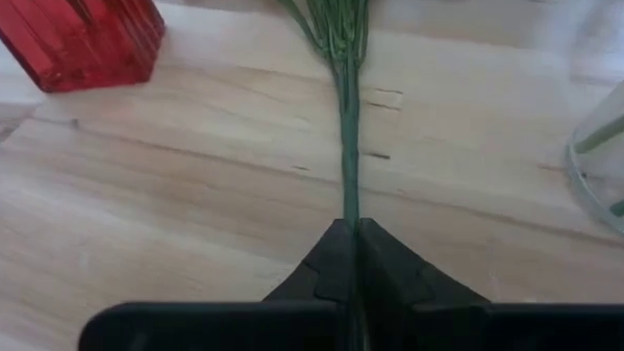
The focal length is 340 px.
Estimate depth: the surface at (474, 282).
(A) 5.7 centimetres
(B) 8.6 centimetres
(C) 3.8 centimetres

B

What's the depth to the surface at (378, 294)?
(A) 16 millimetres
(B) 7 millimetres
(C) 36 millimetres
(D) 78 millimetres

D

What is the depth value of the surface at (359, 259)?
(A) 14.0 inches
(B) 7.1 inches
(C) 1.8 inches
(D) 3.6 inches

D

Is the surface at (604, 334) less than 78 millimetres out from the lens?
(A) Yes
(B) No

A

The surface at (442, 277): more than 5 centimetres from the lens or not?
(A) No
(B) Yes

B

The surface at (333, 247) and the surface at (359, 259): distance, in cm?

1.1 centimetres.

